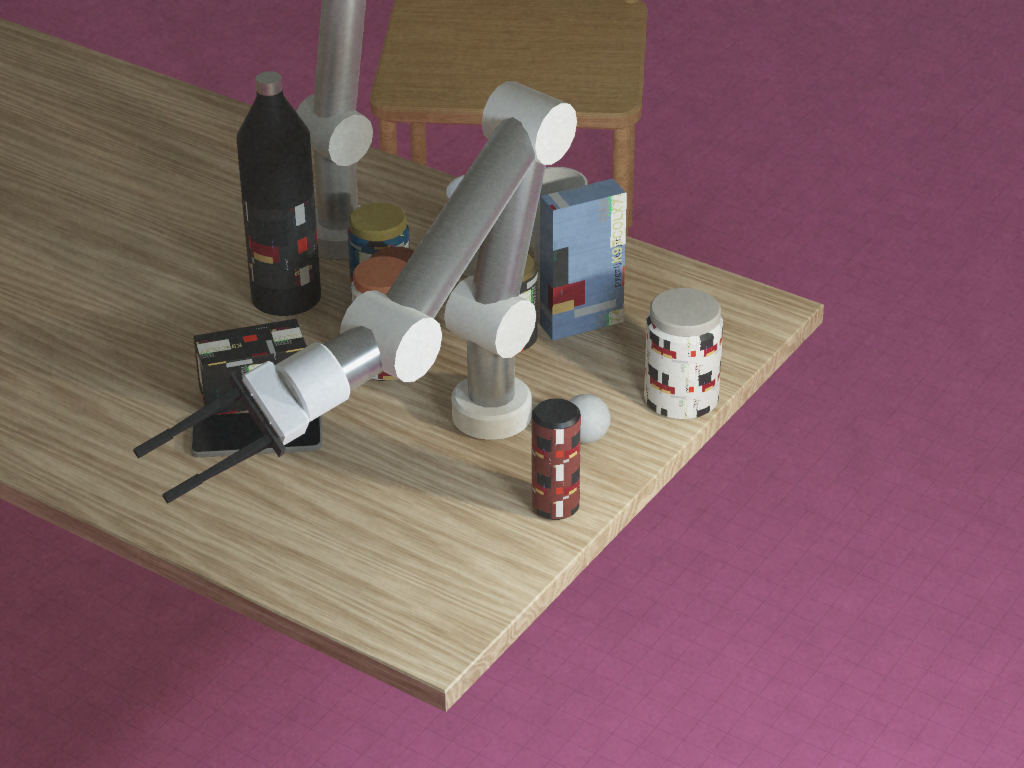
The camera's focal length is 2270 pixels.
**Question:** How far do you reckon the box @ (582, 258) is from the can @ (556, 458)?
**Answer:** 1.2 ft

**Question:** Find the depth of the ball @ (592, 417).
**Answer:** 8.4 ft

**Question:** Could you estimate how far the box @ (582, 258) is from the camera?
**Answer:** 8.9 ft

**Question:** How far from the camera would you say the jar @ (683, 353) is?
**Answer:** 8.4 ft

